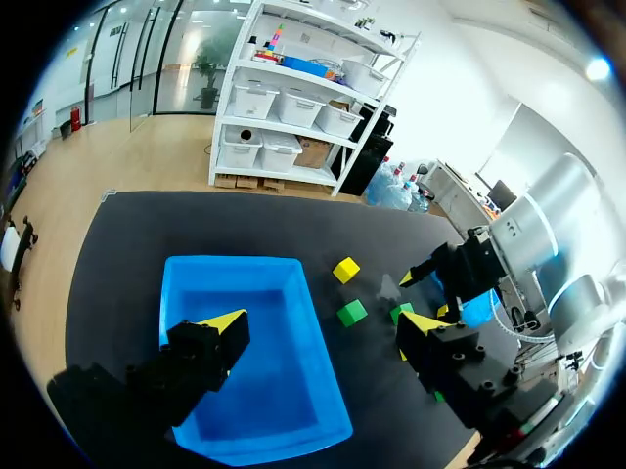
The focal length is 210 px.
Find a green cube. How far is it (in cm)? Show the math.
Pixel: (353, 312)
Endpoints: (340, 320), (362, 306)
Span in pixels = √((362 - 340)² + (320 - 306)²) = 26 px
Actual span ≈ 3.9 cm
Depth = focal length × actual span / span in pixels = 210 × 3.9 / 26 = 31.5 cm
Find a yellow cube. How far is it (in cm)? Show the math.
Pixel: (346, 269)
Endpoints: (337, 278), (354, 262)
Span in pixels = √((354 - 337)² + (278 - 262)²) = 23 px
Actual span ≈ 4.1 cm
Depth = focal length × actual span / span in pixels = 210 × 4.1 / 23 = 37.4 cm
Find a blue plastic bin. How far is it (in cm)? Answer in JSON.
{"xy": [277, 409], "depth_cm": 18.4}
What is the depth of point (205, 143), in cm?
173.3
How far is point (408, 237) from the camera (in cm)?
55.7
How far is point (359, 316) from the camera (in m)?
0.295
